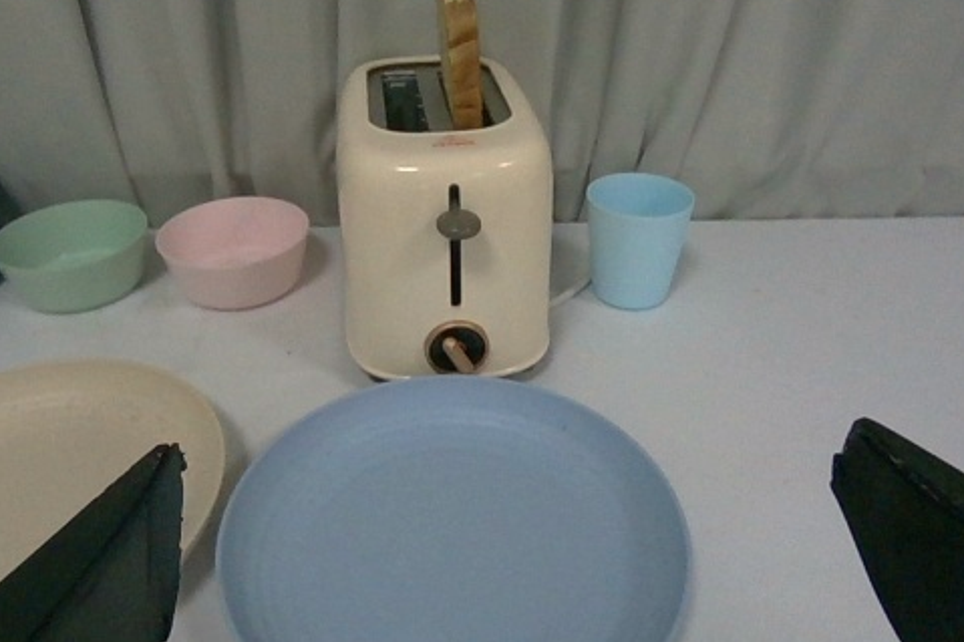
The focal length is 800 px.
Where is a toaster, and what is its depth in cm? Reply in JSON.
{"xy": [445, 208], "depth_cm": 45.1}
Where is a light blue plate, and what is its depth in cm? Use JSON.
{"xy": [455, 552], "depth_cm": 40.5}
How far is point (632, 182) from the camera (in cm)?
62.2
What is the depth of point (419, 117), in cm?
51.6
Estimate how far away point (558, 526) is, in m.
0.419
